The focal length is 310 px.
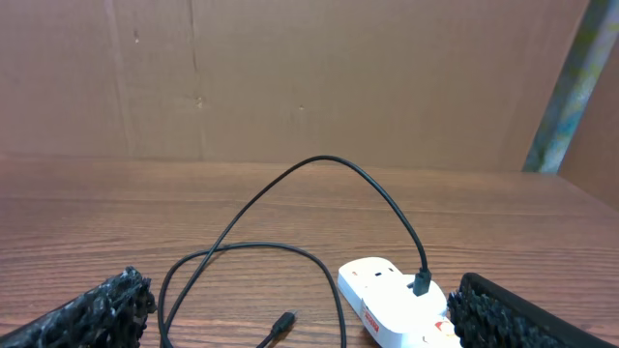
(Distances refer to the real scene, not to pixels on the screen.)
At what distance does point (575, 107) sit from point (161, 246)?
0.774 metres

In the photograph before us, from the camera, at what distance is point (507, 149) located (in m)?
0.630

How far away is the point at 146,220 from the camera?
435 mm

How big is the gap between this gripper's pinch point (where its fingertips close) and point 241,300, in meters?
0.252

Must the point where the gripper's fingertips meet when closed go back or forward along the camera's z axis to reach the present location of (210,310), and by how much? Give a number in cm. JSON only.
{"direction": "forward", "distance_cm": 21.0}

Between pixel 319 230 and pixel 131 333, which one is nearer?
pixel 131 333

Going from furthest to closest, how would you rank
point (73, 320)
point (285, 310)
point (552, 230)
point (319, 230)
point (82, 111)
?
point (82, 111), point (552, 230), point (319, 230), point (285, 310), point (73, 320)

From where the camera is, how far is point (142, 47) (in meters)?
0.548

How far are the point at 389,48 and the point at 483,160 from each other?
11.96 inches

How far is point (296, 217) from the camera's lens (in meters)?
0.460

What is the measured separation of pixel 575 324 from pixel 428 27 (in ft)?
1.534

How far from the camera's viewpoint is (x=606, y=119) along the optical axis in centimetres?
56.0

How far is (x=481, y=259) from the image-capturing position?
1.291 ft

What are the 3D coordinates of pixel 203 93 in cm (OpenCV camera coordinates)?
(-19.1, -14.8, 58.0)

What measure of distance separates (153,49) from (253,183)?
295mm

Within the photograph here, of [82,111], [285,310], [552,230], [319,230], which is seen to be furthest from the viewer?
[82,111]

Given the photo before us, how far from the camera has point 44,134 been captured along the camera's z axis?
23.88 inches

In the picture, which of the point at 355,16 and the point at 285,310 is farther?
the point at 355,16

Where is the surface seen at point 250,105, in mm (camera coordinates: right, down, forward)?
(-106, -126, 590)

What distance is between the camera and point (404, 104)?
0.593 meters

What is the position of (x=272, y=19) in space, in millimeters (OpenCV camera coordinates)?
(-58, -261, 532)

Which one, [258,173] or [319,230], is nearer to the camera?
[319,230]

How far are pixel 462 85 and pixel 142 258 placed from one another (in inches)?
23.21

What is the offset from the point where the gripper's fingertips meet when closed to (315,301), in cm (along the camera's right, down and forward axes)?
(1.0, 9.7, 22.7)

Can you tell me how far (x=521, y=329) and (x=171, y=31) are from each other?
2.014 ft

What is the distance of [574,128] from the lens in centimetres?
62.1

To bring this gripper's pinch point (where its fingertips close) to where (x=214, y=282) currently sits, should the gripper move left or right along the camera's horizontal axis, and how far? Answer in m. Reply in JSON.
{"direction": "left", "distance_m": 0.099}
